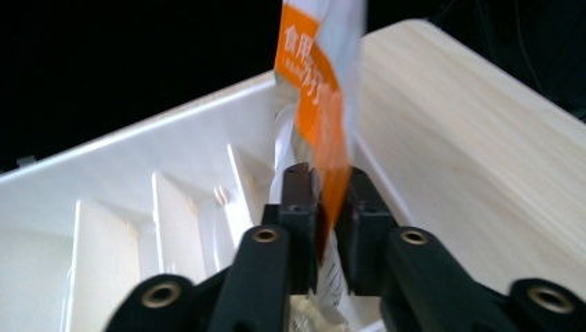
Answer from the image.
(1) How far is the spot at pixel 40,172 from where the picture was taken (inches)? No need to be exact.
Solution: 7
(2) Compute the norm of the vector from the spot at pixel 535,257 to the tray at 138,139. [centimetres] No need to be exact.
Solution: 26
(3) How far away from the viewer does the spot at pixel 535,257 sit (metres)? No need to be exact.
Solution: 0.19
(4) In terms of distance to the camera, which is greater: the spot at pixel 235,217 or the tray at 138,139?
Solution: spot at pixel 235,217
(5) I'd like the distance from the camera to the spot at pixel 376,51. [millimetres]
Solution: 341
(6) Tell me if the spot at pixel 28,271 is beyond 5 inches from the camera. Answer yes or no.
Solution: Yes.
